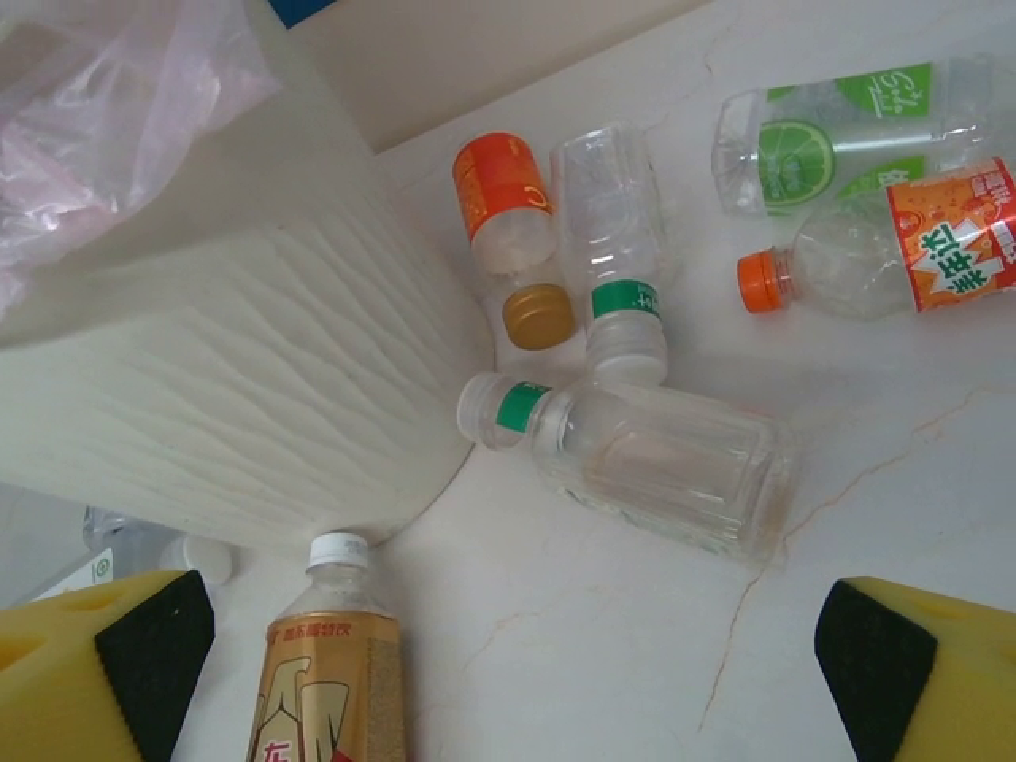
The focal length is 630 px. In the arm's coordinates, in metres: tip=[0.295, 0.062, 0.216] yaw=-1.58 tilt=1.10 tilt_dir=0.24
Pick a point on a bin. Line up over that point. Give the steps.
Bin: at (238, 397)
Where the gripper would land: (732, 717)
Offset right in the image: about -0.141 m
Offset up in the image: about 0.101 m
Image right, in the arm's axes = (cos(yaw), sin(yaw)) = (cos(-1.58), sin(-1.58)) = (-0.009, -1.000)
Image up, in the arm's axes = (-sin(yaw), cos(yaw)) = (1.000, -0.009)
Move = offset right * image right + offset up * image up = -0.141 * (-0.009, -1.000) + 0.101 * (1.000, -0.009) = (0.102, 0.140) m
Target = tip + move = (0.295, 0.062) + (0.102, 0.140) = (0.397, 0.202) m
Length of the move = sqrt(0.102^2 + 0.140^2) = 0.173 m
Lined up before the move (within 0.02 m)? 0.173 >= 0.02, so no
